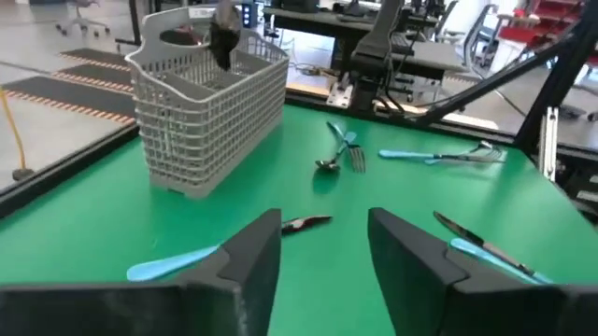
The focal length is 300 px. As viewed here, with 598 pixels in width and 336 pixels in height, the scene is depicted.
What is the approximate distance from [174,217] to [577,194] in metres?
0.81

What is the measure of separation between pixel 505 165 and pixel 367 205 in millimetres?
346

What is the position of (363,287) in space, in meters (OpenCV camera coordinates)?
(0.064, 0.118, 0.308)

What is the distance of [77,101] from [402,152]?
2.96m

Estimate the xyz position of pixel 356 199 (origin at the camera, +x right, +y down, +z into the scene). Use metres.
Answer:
(0.078, 0.040, 0.433)

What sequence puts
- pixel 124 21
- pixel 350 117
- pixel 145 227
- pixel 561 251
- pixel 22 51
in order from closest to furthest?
pixel 145 227
pixel 561 251
pixel 350 117
pixel 22 51
pixel 124 21

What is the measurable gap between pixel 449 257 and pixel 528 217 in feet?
1.59

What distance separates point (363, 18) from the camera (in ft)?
3.88

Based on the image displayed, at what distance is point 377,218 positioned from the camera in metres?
0.10

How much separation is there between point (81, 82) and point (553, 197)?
3657mm

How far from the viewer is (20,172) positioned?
3.800 feet

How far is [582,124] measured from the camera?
3207 millimetres

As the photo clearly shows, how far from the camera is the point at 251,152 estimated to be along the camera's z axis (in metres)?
0.51

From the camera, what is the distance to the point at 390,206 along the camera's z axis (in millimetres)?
429

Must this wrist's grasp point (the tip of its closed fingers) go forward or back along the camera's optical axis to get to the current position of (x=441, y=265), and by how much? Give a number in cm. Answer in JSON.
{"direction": "back", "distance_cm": 4.4}

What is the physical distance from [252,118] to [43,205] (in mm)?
287

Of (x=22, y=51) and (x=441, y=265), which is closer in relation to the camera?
(x=441, y=265)

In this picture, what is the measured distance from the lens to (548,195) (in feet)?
1.66

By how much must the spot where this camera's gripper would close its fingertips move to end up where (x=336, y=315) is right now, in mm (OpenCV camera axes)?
(23, 114, 169)

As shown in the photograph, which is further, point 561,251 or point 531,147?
point 531,147

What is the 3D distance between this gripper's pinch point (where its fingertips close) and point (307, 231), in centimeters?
26.1

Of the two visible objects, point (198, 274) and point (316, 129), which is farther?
point (316, 129)

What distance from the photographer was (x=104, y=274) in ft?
0.93

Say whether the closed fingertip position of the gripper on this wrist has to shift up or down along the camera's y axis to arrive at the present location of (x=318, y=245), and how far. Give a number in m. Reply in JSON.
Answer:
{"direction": "down", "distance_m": 0.067}

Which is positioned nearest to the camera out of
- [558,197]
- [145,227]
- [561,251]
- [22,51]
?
[145,227]

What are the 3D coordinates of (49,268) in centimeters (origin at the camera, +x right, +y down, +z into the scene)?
(-23.7, 9.2, 28.1)

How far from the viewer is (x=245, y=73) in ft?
1.83
